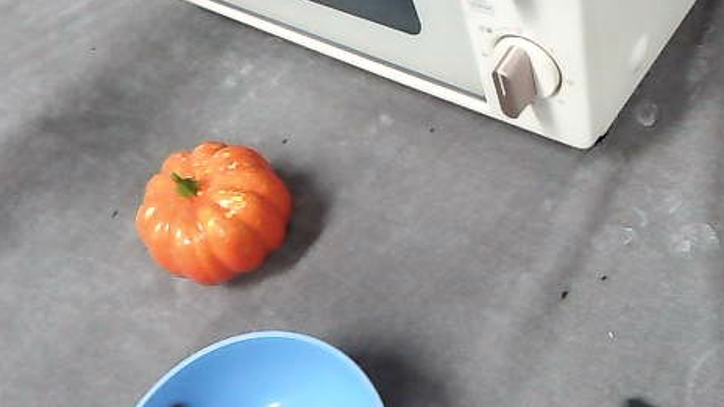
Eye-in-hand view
What's the depth to the pumpkin at (x=212, y=217)?
Options: 14.8 in | 30.1 in
Answer:
14.8 in
How wide is the pumpkin at (x=212, y=217) from the gripper's point of view?
Options: 3.2 in | 1.9 in
Answer:
3.2 in
